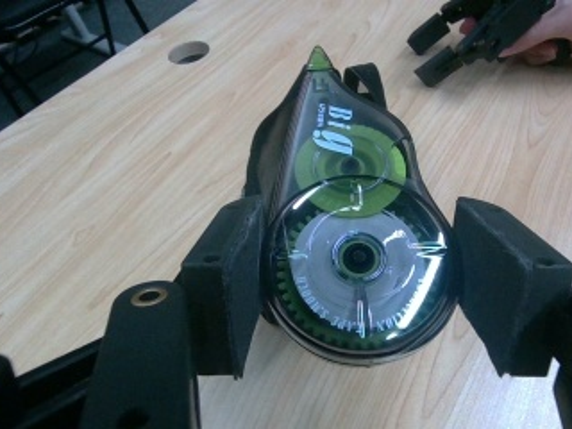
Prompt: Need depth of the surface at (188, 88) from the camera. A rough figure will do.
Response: Looks like 43cm.

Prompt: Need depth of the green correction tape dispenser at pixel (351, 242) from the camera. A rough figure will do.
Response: Looks like 10cm.

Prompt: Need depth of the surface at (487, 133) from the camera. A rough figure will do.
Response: Looks like 33cm.

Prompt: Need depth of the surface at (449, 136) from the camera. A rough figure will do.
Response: Looks like 33cm.

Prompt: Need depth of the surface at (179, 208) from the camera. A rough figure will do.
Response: Looks like 33cm.

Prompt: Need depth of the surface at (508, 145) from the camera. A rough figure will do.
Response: Looks like 31cm.

